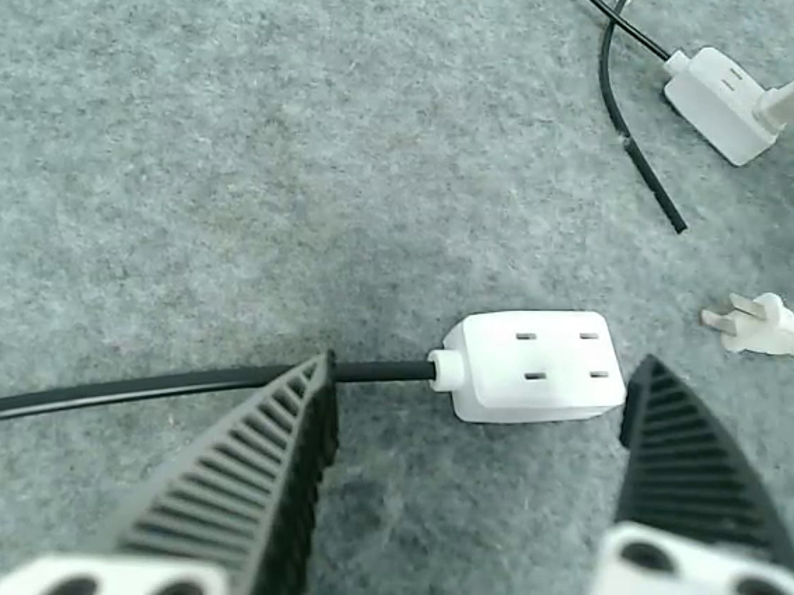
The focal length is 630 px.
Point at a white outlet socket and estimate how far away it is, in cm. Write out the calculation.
Position in the image: (532, 368)
Edges: (528, 311), (528, 422)
Size in the image = 422 - 311 = 111 px
Actual size: about 3.2 cm
Depth = focal length * actual size / size in the image = 630 * 3.2 / 111 = 18.2 cm
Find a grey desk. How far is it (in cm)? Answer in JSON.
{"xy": [170, 133], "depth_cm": 19.9}
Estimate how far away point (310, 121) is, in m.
0.219
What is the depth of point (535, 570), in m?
0.171
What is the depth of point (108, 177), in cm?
18.6
